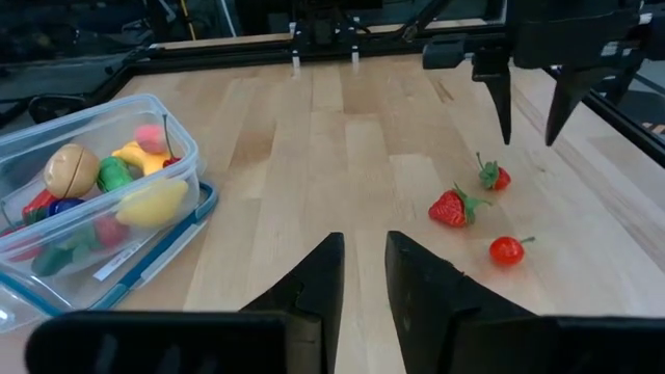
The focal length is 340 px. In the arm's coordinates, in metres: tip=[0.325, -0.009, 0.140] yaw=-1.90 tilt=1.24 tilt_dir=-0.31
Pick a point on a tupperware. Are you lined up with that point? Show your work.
Tupperware: at (62, 135)
Spot straight below the gripper: below the image
Error right in the image: about -0.295 m
Error up in the image: about 0.227 m
Image right, in the arm's axes = (cos(yaw), sin(yaw)) = (cos(-1.90), sin(-1.90)) = (-0.323, -0.946)
Image up, in the arm's axes = (-sin(yaw), cos(yaw)) = (0.946, -0.323)
Move = error right * image right + error up * image up = -0.295 * (-0.323, -0.946) + 0.227 * (0.946, -0.323) = (0.310, 0.206) m
Target = tip + move = (0.325, -0.009) + (0.310, 0.206) = (0.635, 0.197) m
Length of the move = sqrt(0.310^2 + 0.206^2) = 0.372 m
Lined up (within 0.02 m)? 0.372 >= 0.02, so no
